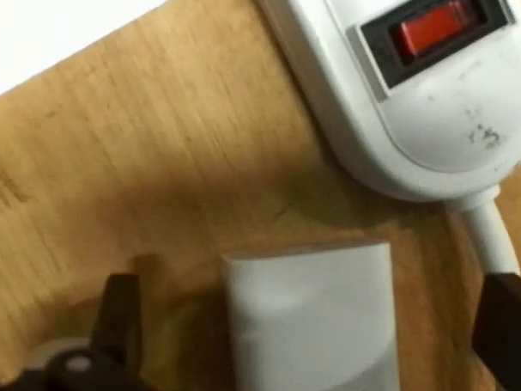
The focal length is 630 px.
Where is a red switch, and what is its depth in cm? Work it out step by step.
Pixel: (438, 27)
Edge pixels: (397, 47), (474, 4)
Span in the image = √((474 - 397)² + (47 - 4)²) = 88 px
Physical span ≈ 2.0 cm
Distance from the camera = focal length × physical span / span in the image = 630 × 2.0 / 88 = 14.3 cm
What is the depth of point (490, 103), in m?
0.15
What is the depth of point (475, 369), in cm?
18.8
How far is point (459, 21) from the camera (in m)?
0.14
